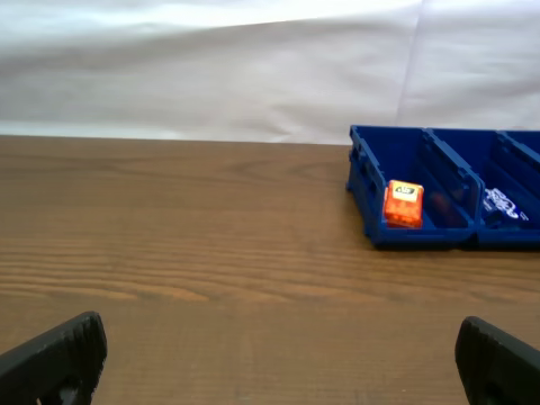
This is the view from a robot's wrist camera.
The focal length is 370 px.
<question>Which side would I find the orange candy at (405, 192) on relative to my fingers, left or right? Tell me briefly.</question>
<answer>That's right.</answer>
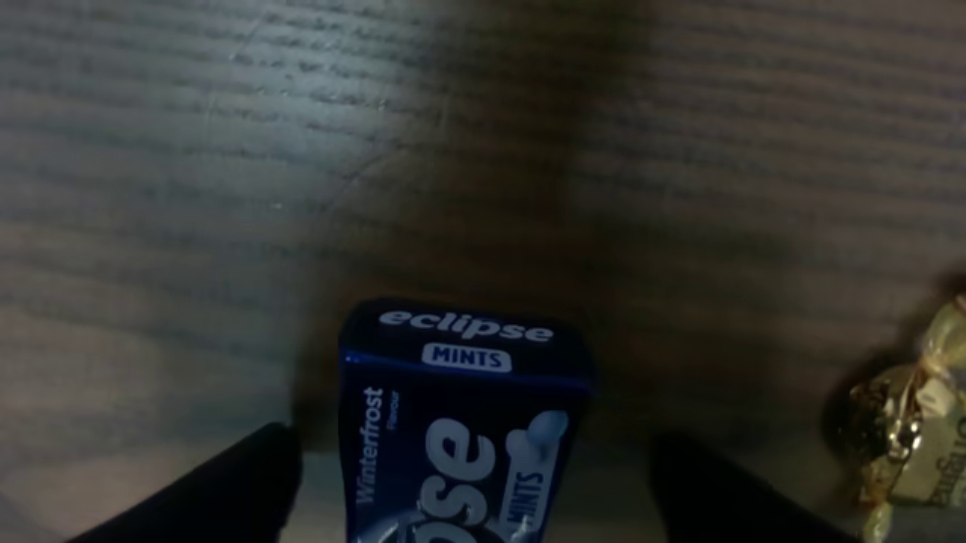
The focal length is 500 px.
<question>Which side would I find the gold-wrapped candy at (907, 429) on relative to my fingers, left or right? Tell me briefly.</question>
<answer>That's right.</answer>
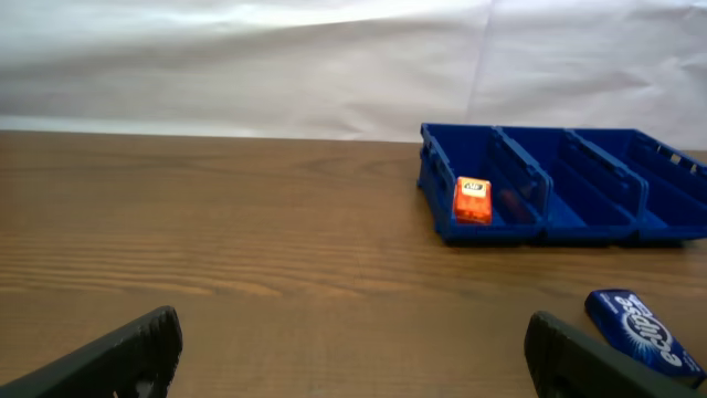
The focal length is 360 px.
<question>Which side would I find the orange candy at (472, 189) on relative to my fingers, left or right? Tell me briefly.</question>
<answer>That's right.</answer>
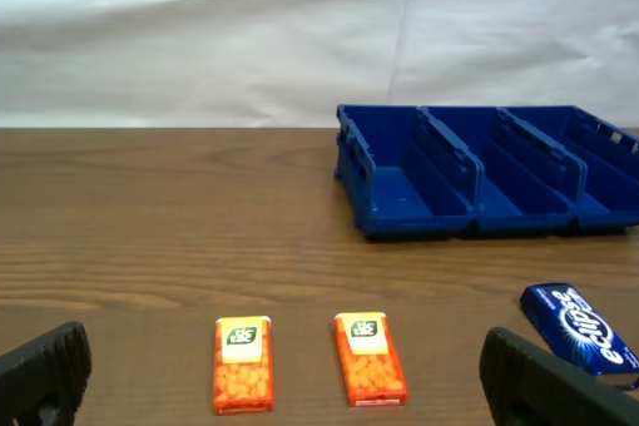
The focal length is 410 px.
<question>Which side would I find the blue pack at (579, 336) on relative to my fingers, left or right? Tell me briefly.</question>
<answer>That's right.</answer>
